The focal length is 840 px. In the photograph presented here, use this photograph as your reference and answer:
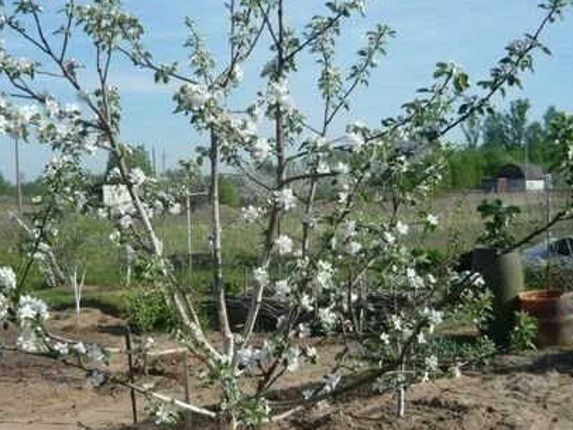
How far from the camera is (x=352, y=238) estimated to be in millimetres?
3473

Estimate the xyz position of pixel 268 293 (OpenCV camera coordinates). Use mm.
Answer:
(-211, 939, 9973)

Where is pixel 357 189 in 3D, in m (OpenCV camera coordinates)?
(0.28, -0.10, 3.32)

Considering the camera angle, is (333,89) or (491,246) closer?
(491,246)

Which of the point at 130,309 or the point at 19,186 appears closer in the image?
the point at 130,309

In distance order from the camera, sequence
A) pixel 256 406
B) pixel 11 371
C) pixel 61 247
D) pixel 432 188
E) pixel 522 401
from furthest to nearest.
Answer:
pixel 61 247 > pixel 11 371 > pixel 522 401 > pixel 432 188 > pixel 256 406

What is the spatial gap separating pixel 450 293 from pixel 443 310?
0.34m

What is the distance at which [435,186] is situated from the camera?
383cm

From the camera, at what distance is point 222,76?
13.2 ft

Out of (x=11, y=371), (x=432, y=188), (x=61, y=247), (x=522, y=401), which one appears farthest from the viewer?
(x=61, y=247)

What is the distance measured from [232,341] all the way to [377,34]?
1628 millimetres

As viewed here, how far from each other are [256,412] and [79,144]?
1.37 metres

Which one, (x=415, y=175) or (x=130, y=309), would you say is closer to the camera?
(x=415, y=175)

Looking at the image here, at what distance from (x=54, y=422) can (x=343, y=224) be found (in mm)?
3877

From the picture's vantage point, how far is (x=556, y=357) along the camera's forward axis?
8.45 m

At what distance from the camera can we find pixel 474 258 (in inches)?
297

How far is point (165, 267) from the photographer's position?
342 centimetres

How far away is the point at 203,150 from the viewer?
3949 millimetres

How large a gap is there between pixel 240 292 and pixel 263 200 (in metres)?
7.44

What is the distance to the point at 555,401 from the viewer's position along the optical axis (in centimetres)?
675

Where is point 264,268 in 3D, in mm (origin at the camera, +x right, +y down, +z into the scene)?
(-95, 232, 3625)

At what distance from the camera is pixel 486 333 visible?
953 cm

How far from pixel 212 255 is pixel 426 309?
3.34ft
